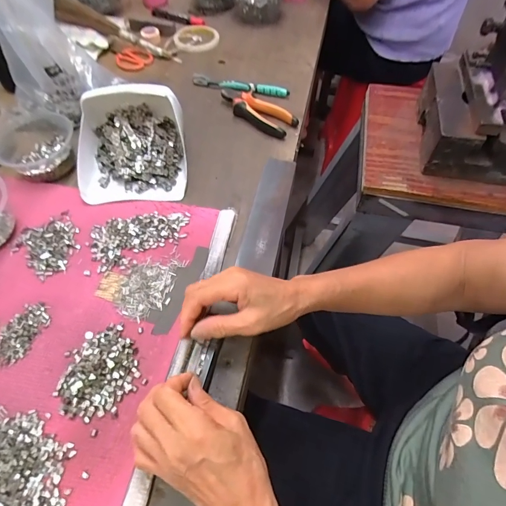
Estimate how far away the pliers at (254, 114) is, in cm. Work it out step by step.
Opposite edges: (221, 90), (296, 127)
Real size parallel to the image plane ≈ 14.6 cm
Size in pixels = √((296 − 221)² + (127 − 90)²) = 84 px
Focal length ≈ 350 px
Distance = focal length × real size / size in pixels = 350 × 14.6 / 84 = 60.8 cm
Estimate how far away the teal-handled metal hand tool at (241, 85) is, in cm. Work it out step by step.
Opposite edges: (192, 79), (290, 93)
Real size parallel to the image plane ≈ 18.5 cm
Size in pixels = √((290 − 192)² + (93 − 79)²) = 99 px
Distance = focal length × real size / size in pixels = 350 × 18.5 / 99 = 65.4 cm
